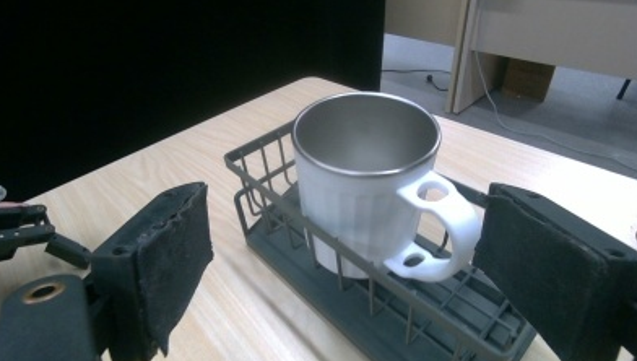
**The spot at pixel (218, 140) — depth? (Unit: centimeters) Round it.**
It's roughly 51 centimeters from the lens.

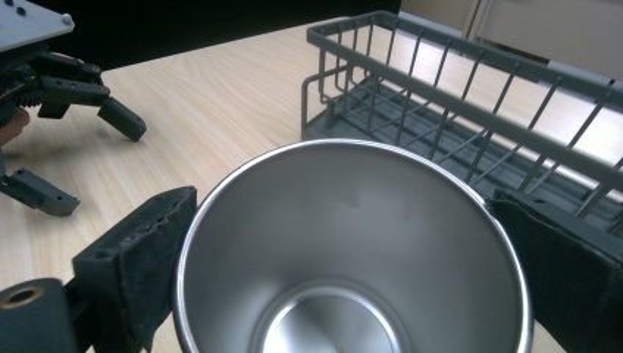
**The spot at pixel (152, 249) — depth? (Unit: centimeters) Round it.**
It's roughly 6 centimeters from the lens.

